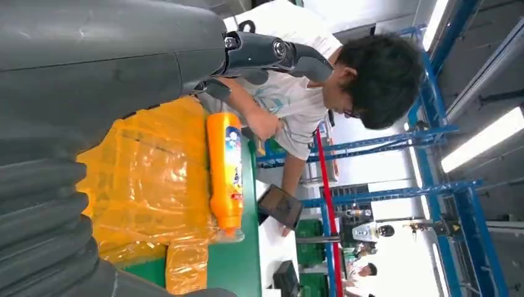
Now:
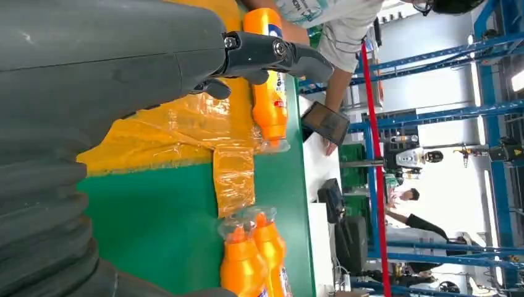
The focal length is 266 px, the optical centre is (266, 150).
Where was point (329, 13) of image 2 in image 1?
[285, 111]
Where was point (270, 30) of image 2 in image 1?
[229, 132]
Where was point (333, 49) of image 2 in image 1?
[289, 139]
